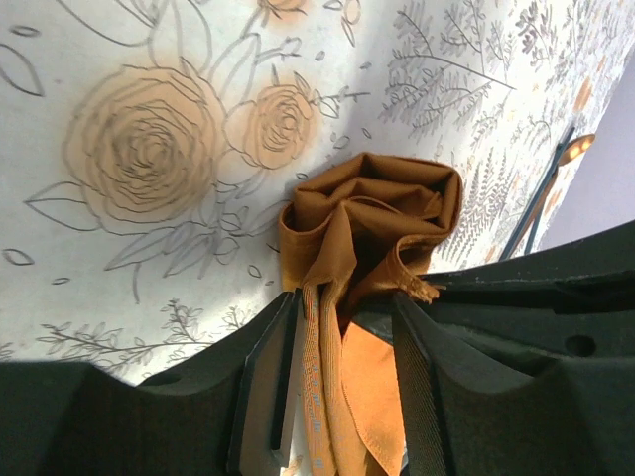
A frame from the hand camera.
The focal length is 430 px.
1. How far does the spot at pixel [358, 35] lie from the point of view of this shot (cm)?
Its depth is about 14.1 centimeters.
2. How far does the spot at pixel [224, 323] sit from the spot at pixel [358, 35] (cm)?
That's roughly 10.8 centimeters.
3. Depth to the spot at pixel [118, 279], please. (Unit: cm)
About 11.2 centimeters.
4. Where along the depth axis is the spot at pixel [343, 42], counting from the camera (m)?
About 0.137 meters from the camera.
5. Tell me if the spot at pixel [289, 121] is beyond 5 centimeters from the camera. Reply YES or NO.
YES
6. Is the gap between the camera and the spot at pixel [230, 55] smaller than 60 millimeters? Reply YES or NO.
NO
